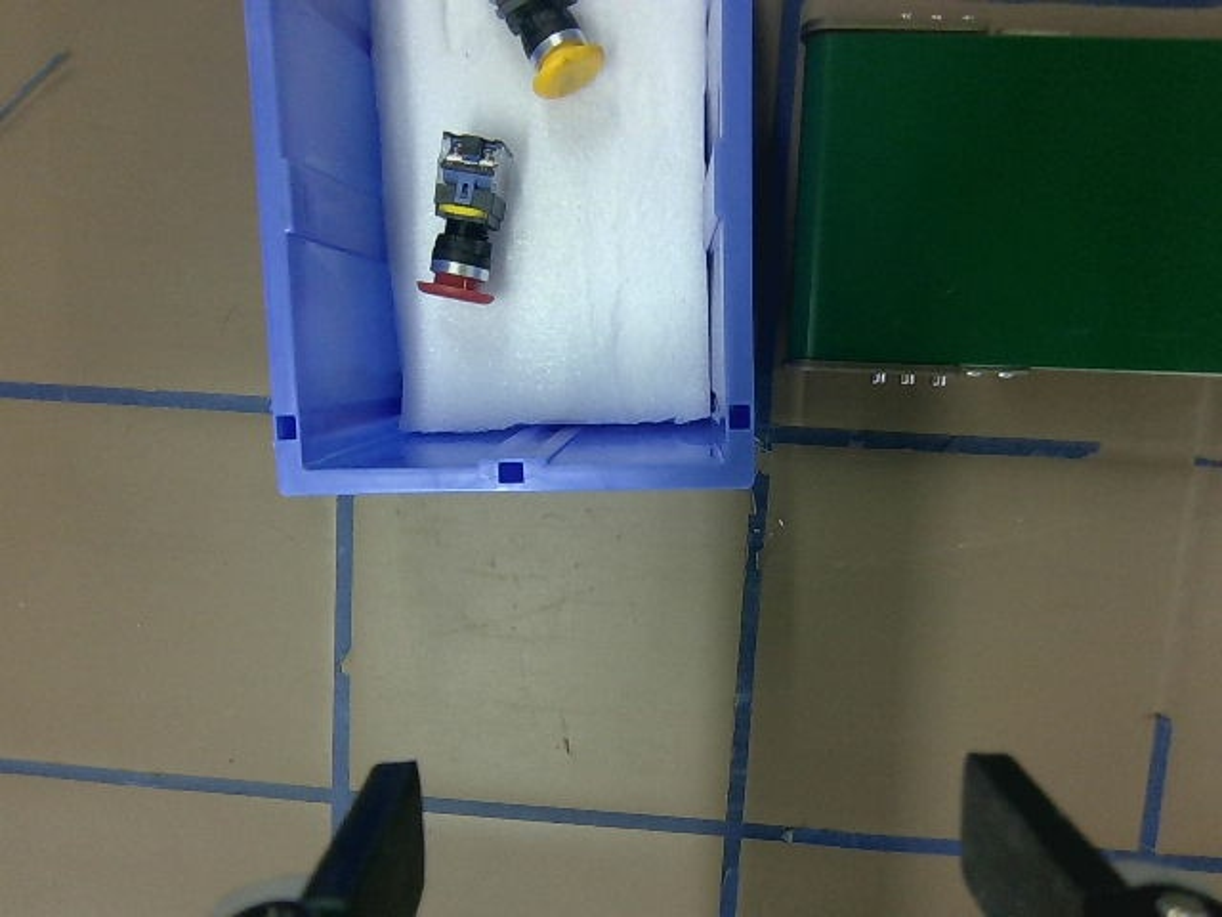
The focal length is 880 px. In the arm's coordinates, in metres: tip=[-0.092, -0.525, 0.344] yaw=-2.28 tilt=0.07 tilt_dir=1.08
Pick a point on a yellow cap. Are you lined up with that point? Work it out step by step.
Yellow cap: at (569, 65)
Where the gripper would land: (678, 490)
Error right in the picture ~ -0.053 m
Error up in the picture ~ 0.217 m
Picture right, in the arm's axes = (cos(yaw), sin(yaw)) = (cos(-2.28), sin(-2.28)) = (-0.651, -0.759)
Picture up, in the arm's axes = (-sin(yaw), cos(yaw)) = (0.759, -0.651)
Move = error right * picture right + error up * picture up = -0.053 * (-0.651, -0.759) + 0.217 * (0.759, -0.651) = (0.199, -0.101) m
Goal = tip + move = (-0.092, -0.525) + (0.199, -0.101) = (0.107, -0.626) m
Distance to move = sqrt(0.199**2 + (-0.101)**2) = 0.223 m
Lined up (within 0.02 m)? 0.223 >= 0.02, so no
